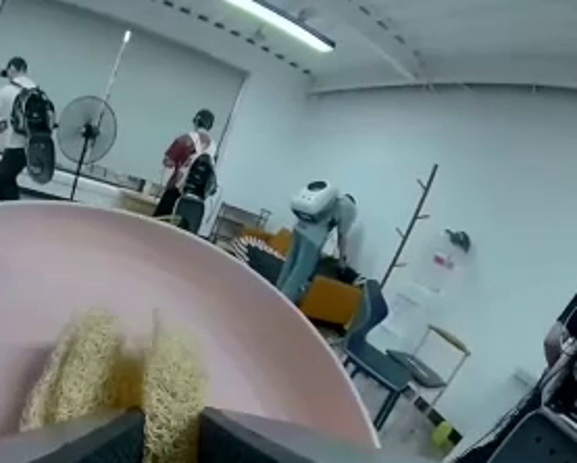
The surface at [350, 113] is how far from the camera? Reply in plain English.
The camera depth at the surface at [350, 113] is 13.2 feet.
What's the extra depth of the surface at [92, 90] beyond the surface at [357, 17]? Reply in plain English.
How much farther the surface at [92, 90] is than the surface at [357, 17] from the camera: 1.8 feet.
Compared to the surface at [432, 220], how much farther from the lens is the surface at [355, 69]? Reply in plain English.
Seen from the camera, the surface at [355, 69] lies further off than the surface at [432, 220] by about 3.4 feet.
Estimate how far from the lens the surface at [296, 247] is. Reply in plain English.
The distance from the camera to the surface at [296, 247] is 9.3 feet.
How far back from the lens is the surface at [48, 240]? Reply in plain English.
As far as I can tell, the surface at [48, 240] is 0.4 feet from the camera.
Distance from the surface at [48, 240] to the surface at [350, 113]? Reply in plain English.
The straight-line distance between the surface at [350, 113] and the surface at [48, 240] is 14.0 feet.
